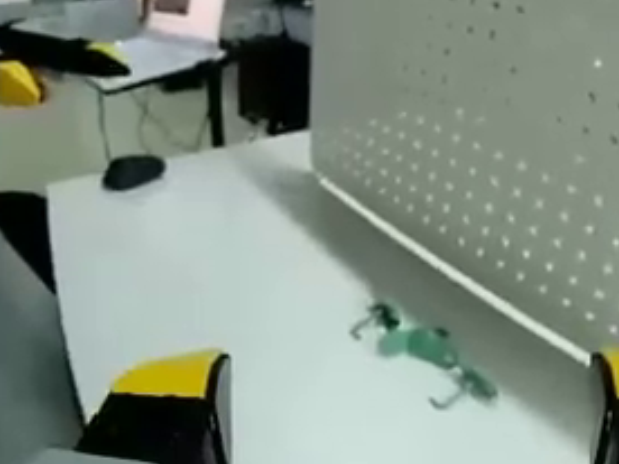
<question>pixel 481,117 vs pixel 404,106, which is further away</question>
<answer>pixel 404,106</answer>
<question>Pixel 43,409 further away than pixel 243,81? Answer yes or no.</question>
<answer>no</answer>
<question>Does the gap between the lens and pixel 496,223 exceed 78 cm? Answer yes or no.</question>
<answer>no</answer>
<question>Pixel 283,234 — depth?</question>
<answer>roughly 56.6 cm</answer>
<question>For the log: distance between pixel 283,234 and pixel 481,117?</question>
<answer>roughly 27.3 cm</answer>
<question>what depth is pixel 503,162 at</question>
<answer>roughly 38.3 cm</answer>
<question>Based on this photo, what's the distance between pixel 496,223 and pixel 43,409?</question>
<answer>roughly 43.4 cm</answer>
